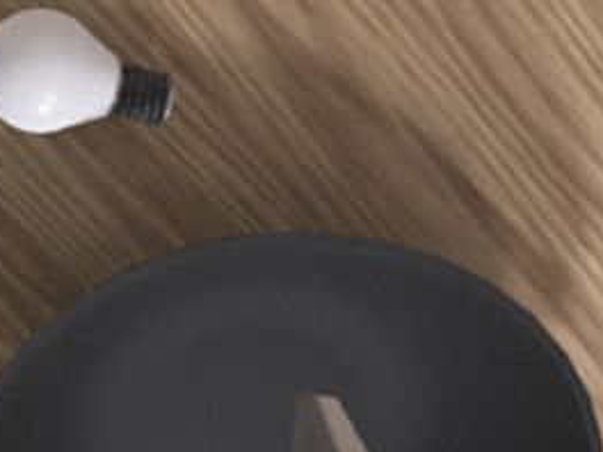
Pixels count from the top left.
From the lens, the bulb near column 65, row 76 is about 25 cm away.
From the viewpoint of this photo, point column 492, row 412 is 33 cm away.
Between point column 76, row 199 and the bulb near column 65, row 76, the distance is 5 cm.
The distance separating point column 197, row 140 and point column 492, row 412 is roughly 11 cm.
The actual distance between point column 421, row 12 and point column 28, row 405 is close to 14 cm.
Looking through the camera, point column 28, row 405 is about 30 cm away.
